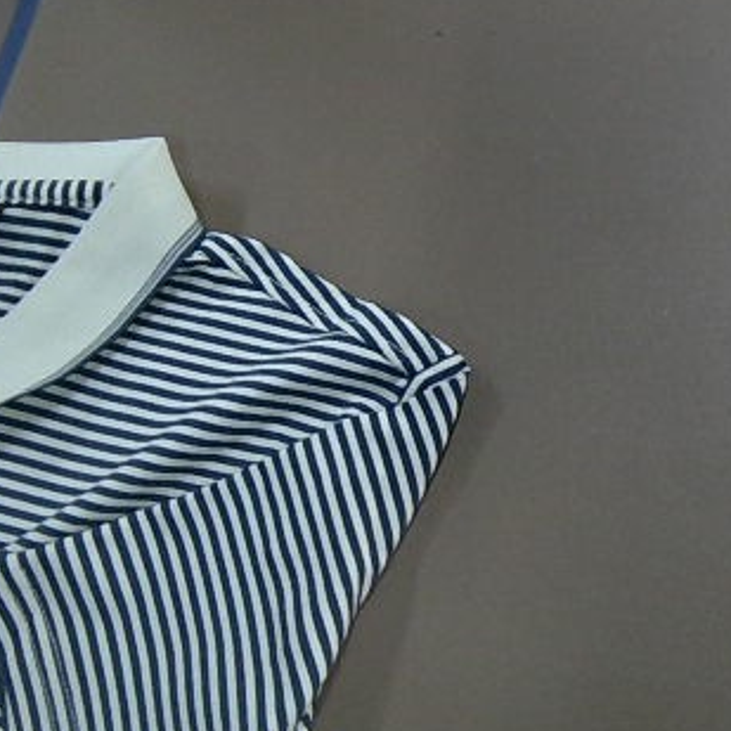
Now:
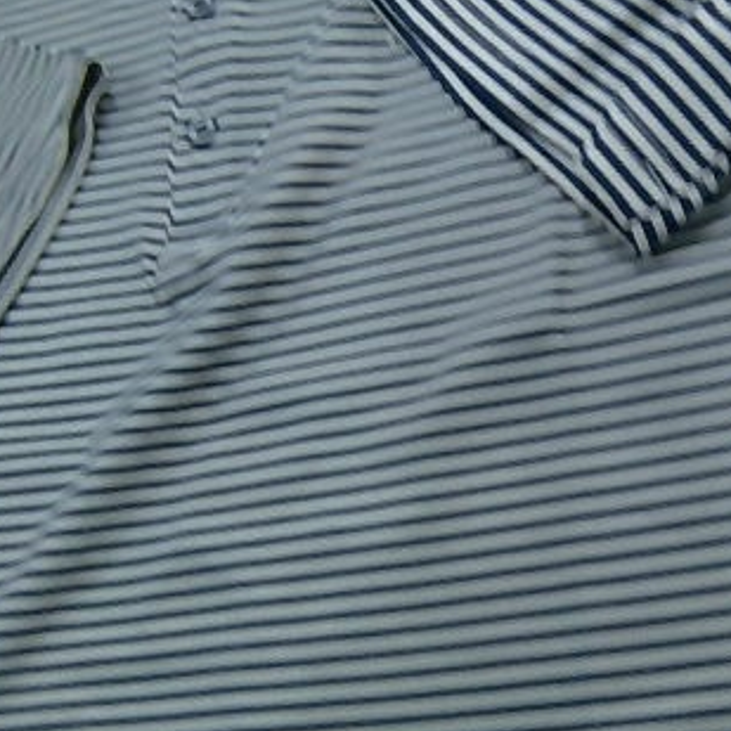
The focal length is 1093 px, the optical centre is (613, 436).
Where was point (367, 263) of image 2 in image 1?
out of view
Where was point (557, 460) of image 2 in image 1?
out of view
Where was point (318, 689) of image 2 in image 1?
out of view
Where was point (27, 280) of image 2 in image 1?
out of view
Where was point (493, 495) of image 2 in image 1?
out of view
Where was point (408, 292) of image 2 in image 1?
out of view
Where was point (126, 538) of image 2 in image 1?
out of view
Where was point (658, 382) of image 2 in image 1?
out of view
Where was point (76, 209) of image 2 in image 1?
out of view
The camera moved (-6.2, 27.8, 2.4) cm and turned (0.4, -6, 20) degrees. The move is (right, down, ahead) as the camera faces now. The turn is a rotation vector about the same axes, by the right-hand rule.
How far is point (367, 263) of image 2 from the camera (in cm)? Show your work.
In image 1: out of view, so can't triangulate
Depth: about 35.0 cm
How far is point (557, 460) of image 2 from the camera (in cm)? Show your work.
In image 1: out of view, so can't triangulate
Depth: about 31.1 cm
